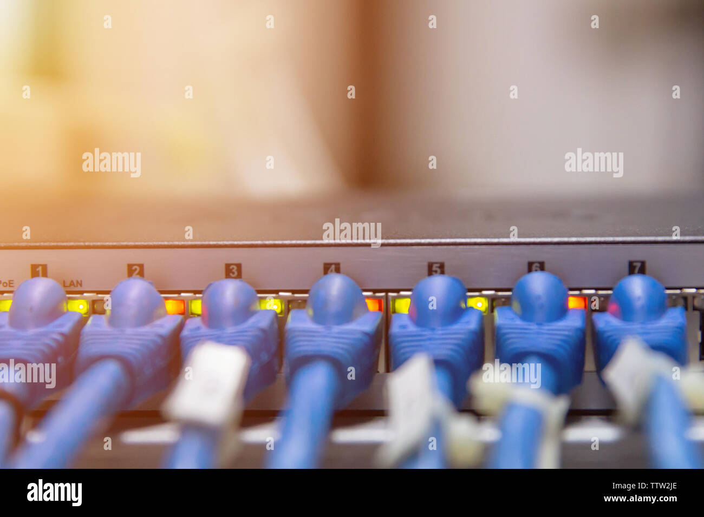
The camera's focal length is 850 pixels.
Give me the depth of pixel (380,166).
5.3 in.
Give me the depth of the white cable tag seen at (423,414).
3.8 in.
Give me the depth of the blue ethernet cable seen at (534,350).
4.4 in.
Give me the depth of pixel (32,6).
5.4 in.
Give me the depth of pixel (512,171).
5.3 in.
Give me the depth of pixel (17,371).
4.4 in.
